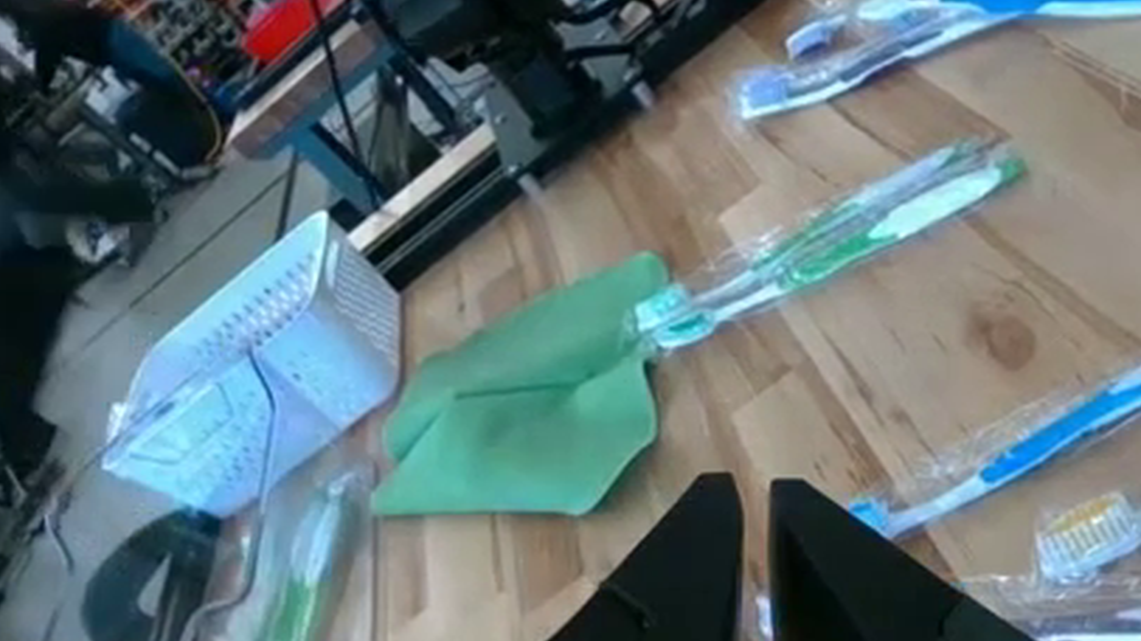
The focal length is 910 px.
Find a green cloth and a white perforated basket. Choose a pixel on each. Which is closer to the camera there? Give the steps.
Green cloth: pixel (521, 423), depth: about 46.4 cm
White perforated basket: pixel (310, 307), depth: about 55.1 cm
Depths: 46.4 < 55.1
Closer to the camera: green cloth
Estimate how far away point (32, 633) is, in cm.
294.7
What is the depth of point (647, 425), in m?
0.423
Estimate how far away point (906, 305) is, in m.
0.383
